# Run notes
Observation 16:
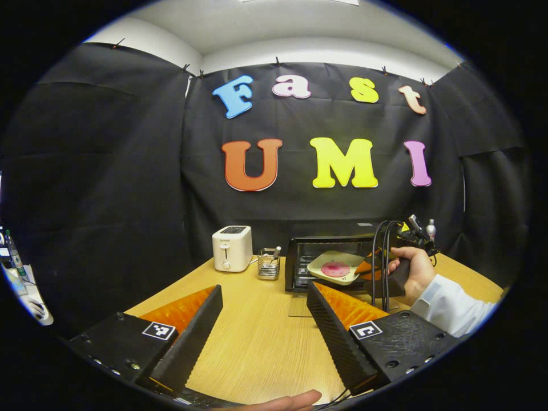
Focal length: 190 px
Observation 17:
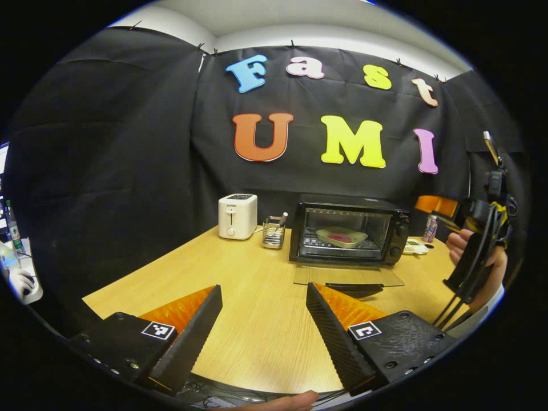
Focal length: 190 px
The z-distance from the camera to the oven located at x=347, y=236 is 52.6 cm.
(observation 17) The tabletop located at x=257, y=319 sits 25.4 cm from the camera.
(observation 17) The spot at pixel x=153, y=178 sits 66.4 cm from the camera.
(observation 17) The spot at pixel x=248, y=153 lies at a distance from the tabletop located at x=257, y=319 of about 77.5 cm.
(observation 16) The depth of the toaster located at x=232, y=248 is 58.1 cm.
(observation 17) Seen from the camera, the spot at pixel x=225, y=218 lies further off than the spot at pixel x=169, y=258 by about 16.0 cm.
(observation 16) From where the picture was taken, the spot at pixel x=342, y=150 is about 83.6 cm away.
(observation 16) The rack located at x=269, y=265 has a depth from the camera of 58.0 cm.
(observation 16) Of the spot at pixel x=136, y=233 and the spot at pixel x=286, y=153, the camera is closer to the spot at pixel x=136, y=233.
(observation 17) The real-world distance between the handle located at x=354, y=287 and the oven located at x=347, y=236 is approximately 24.9 cm.
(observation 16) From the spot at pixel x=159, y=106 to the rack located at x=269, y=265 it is 96.4 cm.
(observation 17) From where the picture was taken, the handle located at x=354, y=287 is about 29.8 cm away.
